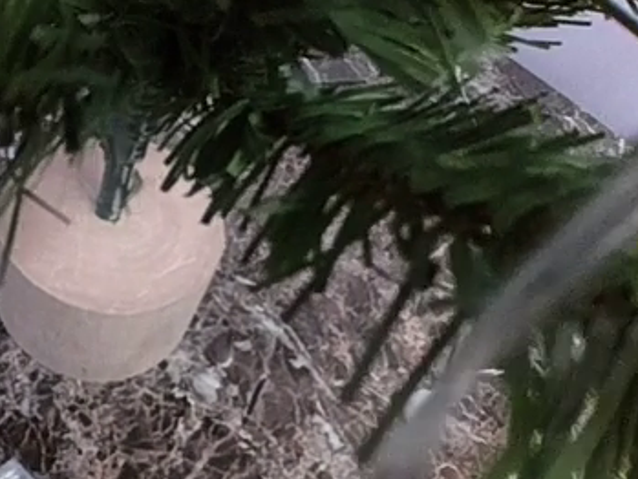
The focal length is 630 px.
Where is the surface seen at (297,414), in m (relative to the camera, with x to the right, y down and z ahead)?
(-0.008, 0.066, 0.231)

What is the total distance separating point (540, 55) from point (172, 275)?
502 mm

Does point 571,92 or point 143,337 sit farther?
point 571,92

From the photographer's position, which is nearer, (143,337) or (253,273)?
(143,337)

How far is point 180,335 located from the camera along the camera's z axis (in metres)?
0.218

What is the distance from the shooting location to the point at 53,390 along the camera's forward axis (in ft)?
0.647

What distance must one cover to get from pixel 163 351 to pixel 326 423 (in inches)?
2.69

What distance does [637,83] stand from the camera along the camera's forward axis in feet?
1.835

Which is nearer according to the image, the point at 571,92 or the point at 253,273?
the point at 253,273

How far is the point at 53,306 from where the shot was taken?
0.172 m

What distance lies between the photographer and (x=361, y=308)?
0.908 ft

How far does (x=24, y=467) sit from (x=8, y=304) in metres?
0.054

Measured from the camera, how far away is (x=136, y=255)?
0.617ft

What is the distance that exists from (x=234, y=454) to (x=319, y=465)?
32mm

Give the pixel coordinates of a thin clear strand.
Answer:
(600, 223)

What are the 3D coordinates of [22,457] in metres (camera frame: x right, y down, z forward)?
(-0.095, 0.071, 0.179)

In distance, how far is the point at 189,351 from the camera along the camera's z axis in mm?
229

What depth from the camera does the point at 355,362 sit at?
25.7 centimetres
